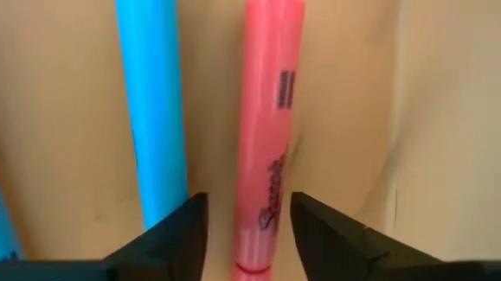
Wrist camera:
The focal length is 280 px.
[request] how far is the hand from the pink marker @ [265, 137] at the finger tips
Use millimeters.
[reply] about 35 mm
